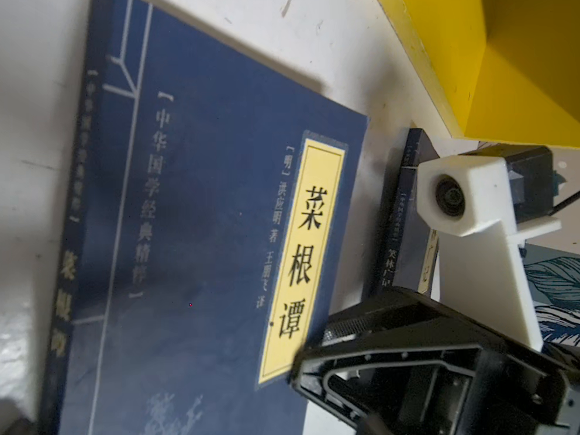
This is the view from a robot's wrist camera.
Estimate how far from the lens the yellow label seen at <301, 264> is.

0.169 m

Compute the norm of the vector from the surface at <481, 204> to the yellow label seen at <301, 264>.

0.087 m

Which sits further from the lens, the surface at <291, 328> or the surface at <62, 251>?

the surface at <291, 328>

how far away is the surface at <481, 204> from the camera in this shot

0.200 m

